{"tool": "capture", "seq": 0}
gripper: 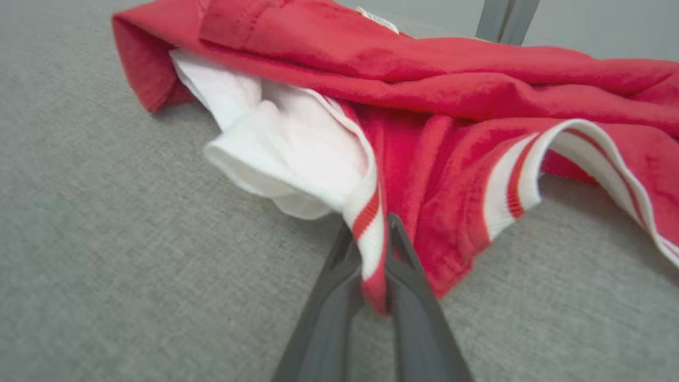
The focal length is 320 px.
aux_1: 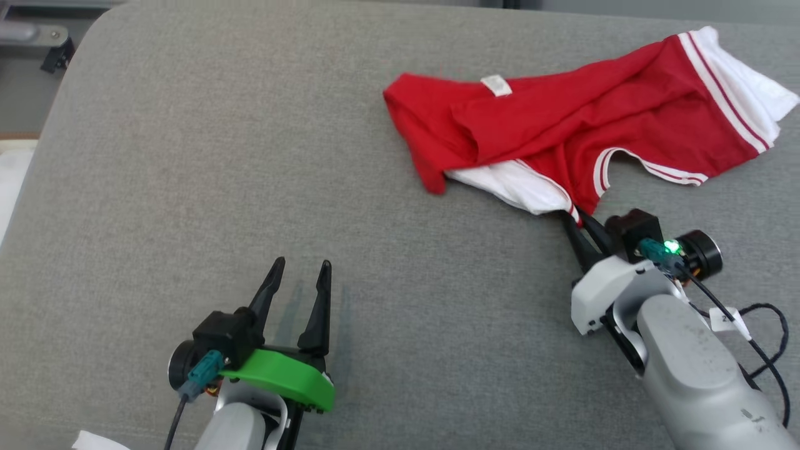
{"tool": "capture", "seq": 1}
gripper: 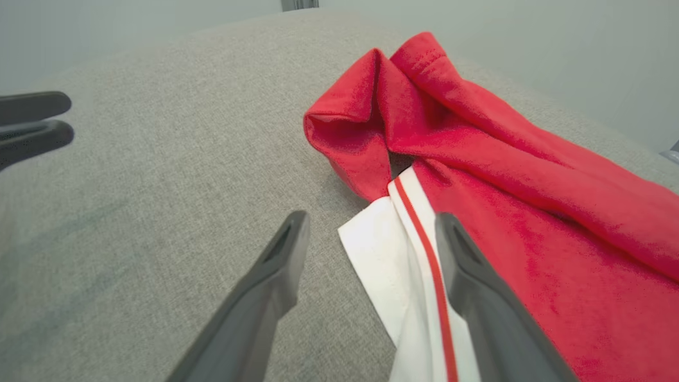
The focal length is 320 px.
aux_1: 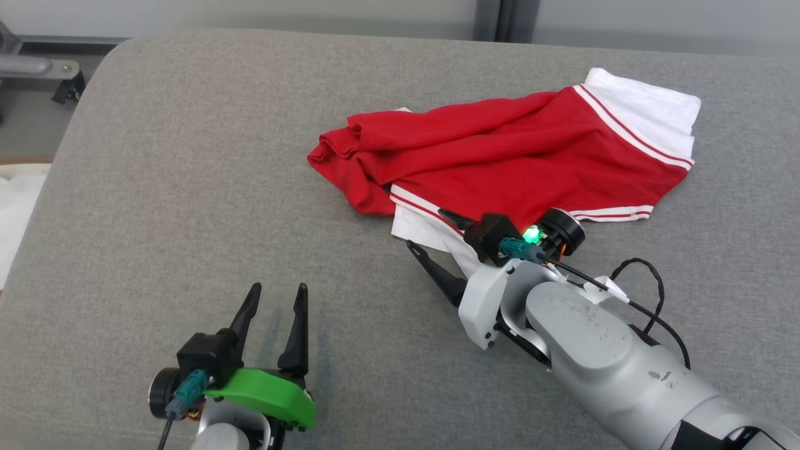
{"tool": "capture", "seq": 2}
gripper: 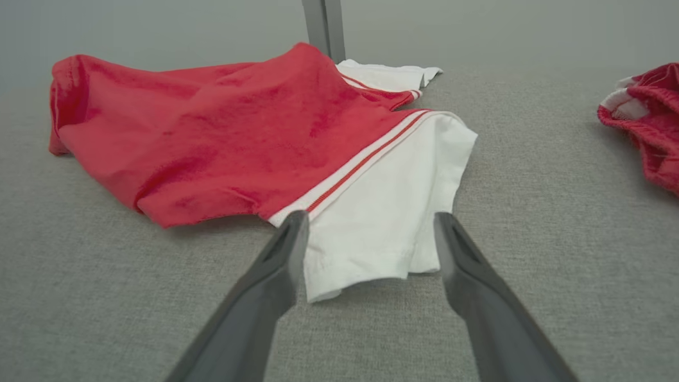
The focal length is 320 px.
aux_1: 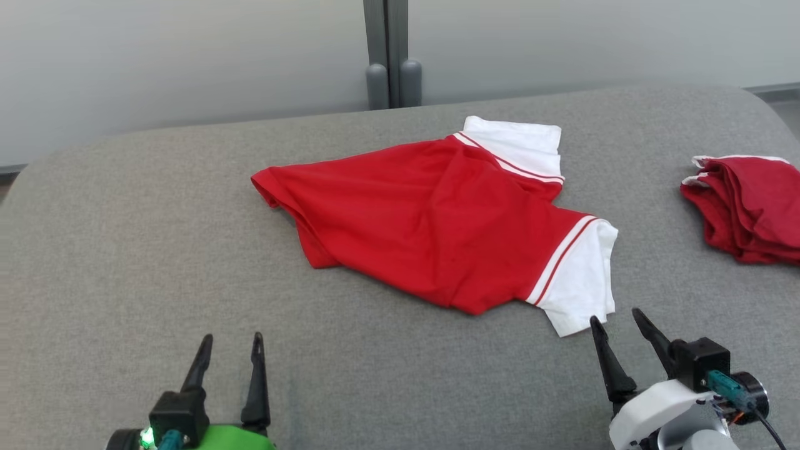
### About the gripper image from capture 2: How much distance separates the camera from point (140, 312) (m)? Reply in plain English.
Measured from the camera, point (140, 312) is 0.171 m away.

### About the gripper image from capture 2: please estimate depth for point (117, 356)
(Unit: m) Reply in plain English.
Point (117, 356) is at a depth of 0.157 m.

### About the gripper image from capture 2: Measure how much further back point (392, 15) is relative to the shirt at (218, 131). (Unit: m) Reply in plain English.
The distance from the camera to point (392, 15) minus the distance to the shirt at (218, 131) comes out to 0.404 m.

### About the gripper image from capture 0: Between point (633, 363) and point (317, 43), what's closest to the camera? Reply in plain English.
For point (633, 363) versus point (317, 43), closer to the camera is point (633, 363).

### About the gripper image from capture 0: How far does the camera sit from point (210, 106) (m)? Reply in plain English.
Looking through the camera, point (210, 106) is about 0.129 m away.

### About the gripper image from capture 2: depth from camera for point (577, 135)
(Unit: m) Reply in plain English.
In camera coordinates, point (577, 135) has a depth of 0.239 m.

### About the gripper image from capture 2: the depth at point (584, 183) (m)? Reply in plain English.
From the lens, point (584, 183) is about 0.200 m away.

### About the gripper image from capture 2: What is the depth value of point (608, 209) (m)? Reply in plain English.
Relative to the camera, point (608, 209) sits at a depth of 0.182 m.

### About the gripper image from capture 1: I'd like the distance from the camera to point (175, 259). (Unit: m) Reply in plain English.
Relative to the camera, point (175, 259) sits at a depth of 0.176 m.

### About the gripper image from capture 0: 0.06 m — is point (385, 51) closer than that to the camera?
Nope

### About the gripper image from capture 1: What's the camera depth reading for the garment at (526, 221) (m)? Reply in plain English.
The garment at (526, 221) is at a depth of 0.146 m.

